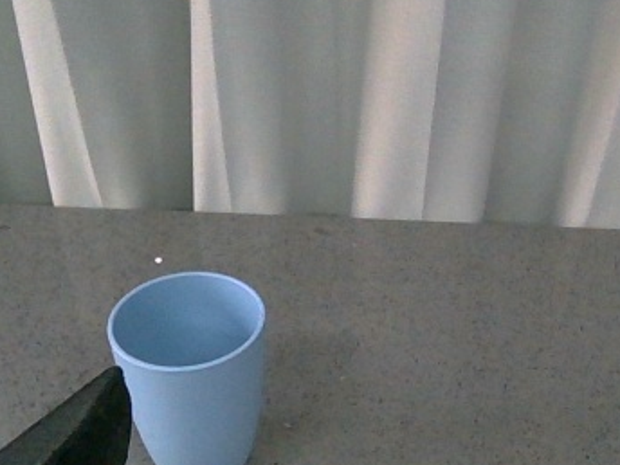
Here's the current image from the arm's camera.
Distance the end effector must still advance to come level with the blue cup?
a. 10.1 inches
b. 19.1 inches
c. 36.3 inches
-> a.
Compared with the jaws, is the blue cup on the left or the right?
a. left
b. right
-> a.
